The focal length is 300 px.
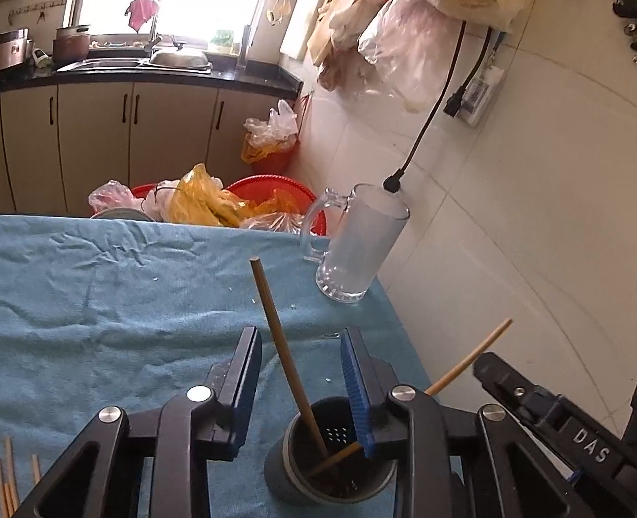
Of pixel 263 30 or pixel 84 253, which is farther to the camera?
pixel 263 30

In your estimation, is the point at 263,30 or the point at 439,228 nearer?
the point at 439,228

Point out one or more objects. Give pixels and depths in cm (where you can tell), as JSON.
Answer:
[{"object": "blue cloth", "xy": [57, 299], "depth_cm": 25.5}, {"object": "sink counter", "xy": [104, 75], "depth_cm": 82.4}, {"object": "clear glass mug", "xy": [354, 244]}, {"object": "cable plug", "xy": [391, 185]}, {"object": "grey utensil holder", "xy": [289, 471], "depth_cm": 16.2}]

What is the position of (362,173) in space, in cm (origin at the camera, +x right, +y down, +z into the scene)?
(11.4, -21.4, 74.2)

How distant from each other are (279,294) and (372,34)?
48.5cm

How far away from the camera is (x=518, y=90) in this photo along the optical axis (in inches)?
13.41

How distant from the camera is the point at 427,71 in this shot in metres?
0.463

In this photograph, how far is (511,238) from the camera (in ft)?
1.251

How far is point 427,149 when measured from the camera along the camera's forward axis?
1.765 feet

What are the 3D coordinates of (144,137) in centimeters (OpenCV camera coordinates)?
(-74.5, -52.4, 107.8)

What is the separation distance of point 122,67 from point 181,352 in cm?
133.4

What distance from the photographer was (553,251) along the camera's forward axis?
318 millimetres

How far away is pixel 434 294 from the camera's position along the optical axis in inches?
20.66

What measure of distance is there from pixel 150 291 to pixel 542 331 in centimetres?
51.1

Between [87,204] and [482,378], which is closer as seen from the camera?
[482,378]

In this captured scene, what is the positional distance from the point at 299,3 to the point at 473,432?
1.683m

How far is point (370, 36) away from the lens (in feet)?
1.460

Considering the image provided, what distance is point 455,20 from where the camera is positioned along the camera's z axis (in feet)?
1.269
